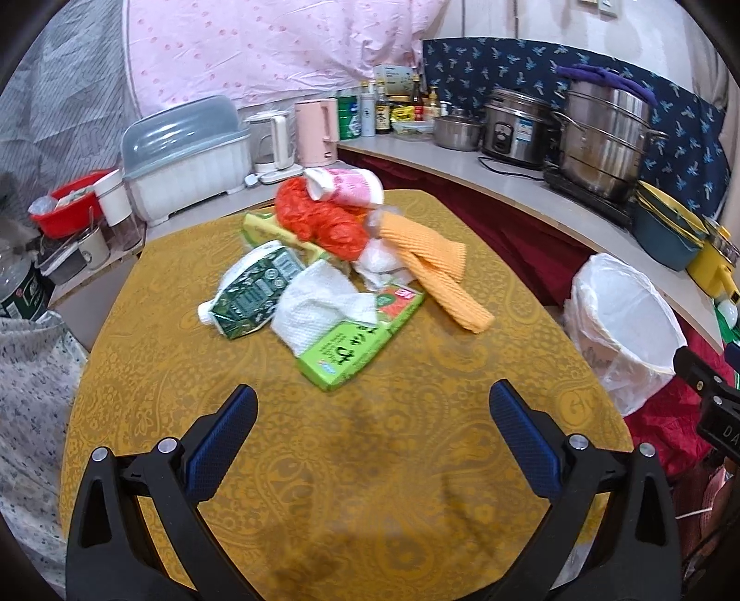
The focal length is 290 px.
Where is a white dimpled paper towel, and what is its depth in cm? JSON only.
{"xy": [319, 305], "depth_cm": 27.4}
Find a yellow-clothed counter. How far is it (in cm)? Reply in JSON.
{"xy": [416, 463], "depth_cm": 20.6}
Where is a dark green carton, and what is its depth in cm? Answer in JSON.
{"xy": [255, 287], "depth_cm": 29.4}
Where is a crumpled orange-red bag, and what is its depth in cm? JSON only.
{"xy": [319, 222], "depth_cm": 32.2}
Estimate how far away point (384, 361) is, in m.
0.28
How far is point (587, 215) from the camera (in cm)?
52.6
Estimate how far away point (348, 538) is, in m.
0.16
